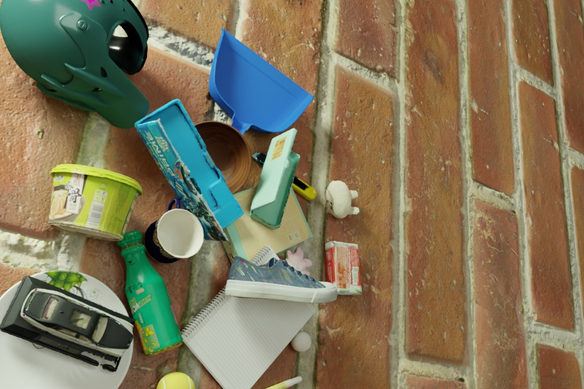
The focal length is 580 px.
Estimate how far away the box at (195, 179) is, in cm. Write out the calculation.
Endpoints: (153, 110), (227, 238)
Real span: about 25.5 cm
Span in the image = sqrt((227 - 153)^2 + (238 - 110)^2) = 148 px
Depth = focal length * real span / span in the image = 580 * 25.5 / 148 = 99.9 cm
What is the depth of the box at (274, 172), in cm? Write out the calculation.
Endpoints: (291, 128), (264, 225)
Real span: about 19.8 cm
Span in the image = sqrt((291 - 264)^2 + (225 - 128)^2) = 101 px
Depth = focal length * real span / span in the image = 580 * 19.8 / 101 = 113.7 cm
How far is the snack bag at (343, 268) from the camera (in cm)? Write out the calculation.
Endpoints: (340, 241), (344, 295)
Real span: about 11.6 cm
Span in the image = sqrt((344 - 340)^2 + (295 - 241)^2) = 54 px
Depth = focal length * real span / span in the image = 580 * 11.6 / 54 = 124.6 cm
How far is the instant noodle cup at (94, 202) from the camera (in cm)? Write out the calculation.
Endpoints: (50, 171), (141, 194)
Real span: about 15.2 cm
Span in the image = sqrt((141 - 50)^2 + (194 - 171)^2) = 94 px
Depth = focal length * real span / span in the image = 580 * 15.2 / 94 = 93.8 cm
